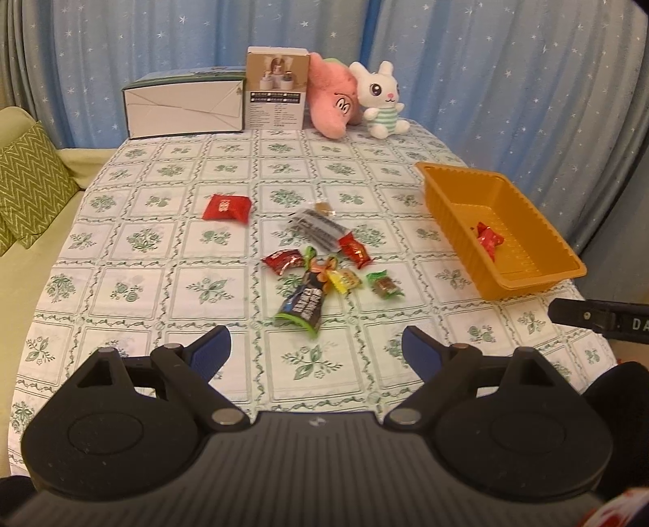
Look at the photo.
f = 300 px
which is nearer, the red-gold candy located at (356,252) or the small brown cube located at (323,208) red-gold candy
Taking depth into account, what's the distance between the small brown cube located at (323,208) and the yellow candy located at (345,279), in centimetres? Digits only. 14.4
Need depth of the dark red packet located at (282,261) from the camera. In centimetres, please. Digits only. 34.0
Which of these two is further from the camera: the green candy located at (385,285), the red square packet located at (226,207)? red square packet
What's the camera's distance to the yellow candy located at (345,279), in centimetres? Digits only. 32.4
